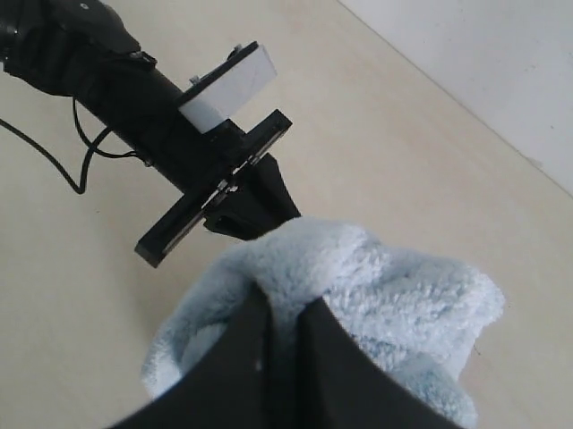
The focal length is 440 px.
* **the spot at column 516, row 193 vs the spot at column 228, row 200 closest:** spot at column 228, row 200
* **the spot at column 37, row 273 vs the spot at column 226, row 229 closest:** spot at column 226, row 229
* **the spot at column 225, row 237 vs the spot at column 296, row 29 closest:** spot at column 225, row 237
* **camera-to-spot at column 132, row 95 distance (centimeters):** 31
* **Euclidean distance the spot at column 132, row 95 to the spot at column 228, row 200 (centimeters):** 10
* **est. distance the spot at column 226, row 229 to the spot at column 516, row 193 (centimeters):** 43
